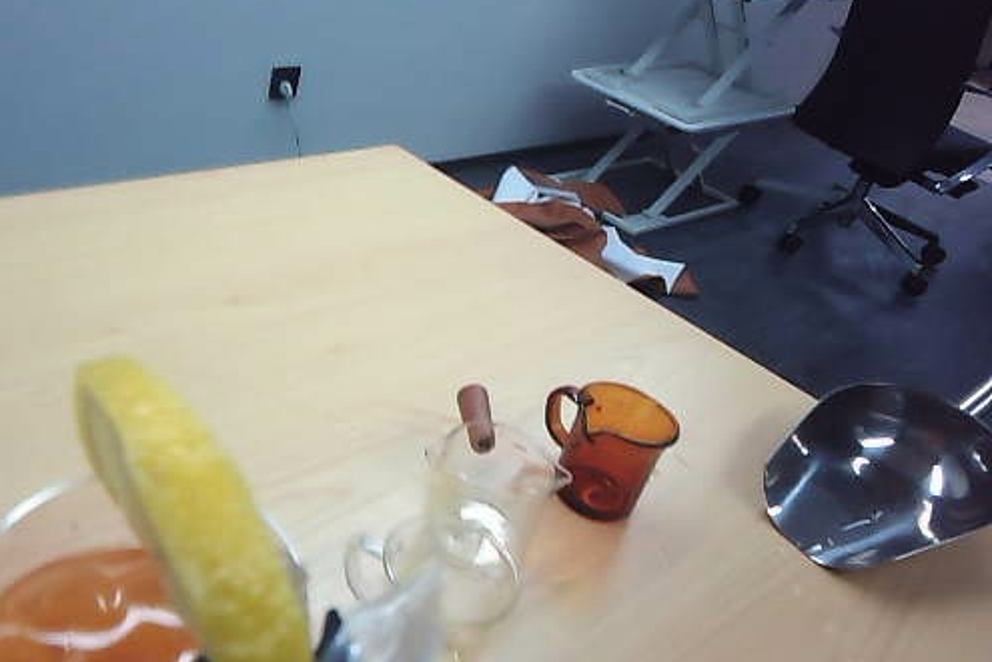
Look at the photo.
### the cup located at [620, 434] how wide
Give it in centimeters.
around 6.8 cm

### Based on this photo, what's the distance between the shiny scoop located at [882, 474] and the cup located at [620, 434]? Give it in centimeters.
around 22.4 cm

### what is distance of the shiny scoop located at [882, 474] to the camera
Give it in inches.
around 23.5 in

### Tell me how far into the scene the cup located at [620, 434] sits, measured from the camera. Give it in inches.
around 19.7 in

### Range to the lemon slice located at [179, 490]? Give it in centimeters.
around 8.6 cm

